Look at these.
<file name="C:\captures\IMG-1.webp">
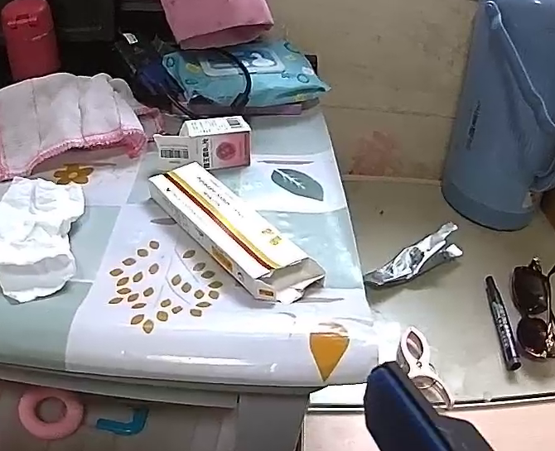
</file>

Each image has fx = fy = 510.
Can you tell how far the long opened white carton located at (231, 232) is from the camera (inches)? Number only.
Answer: 15.0
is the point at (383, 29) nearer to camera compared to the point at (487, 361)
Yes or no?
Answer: no
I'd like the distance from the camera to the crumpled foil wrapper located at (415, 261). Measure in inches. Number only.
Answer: 23.0
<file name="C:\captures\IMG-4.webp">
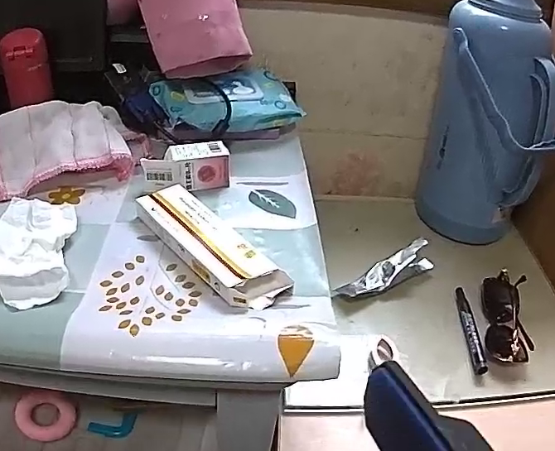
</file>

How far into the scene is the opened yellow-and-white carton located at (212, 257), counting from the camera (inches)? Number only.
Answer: 16.2
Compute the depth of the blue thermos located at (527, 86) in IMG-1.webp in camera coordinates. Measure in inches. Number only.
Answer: 20.1
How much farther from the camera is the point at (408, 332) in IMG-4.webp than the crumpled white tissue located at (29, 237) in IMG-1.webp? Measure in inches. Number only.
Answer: 8.4
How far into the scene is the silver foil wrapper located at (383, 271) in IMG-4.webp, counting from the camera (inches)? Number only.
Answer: 24.8
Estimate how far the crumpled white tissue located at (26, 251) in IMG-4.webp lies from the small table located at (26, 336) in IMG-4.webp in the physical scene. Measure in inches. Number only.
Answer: 3.5
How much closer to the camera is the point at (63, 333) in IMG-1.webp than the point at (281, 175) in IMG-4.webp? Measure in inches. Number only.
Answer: 10.4
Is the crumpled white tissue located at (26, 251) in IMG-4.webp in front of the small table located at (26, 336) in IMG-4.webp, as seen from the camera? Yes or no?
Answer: no
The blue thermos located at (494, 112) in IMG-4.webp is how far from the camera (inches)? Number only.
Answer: 22.2
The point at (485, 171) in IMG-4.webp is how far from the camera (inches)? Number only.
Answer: 25.8
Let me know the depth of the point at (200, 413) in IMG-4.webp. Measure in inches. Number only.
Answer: 21.1
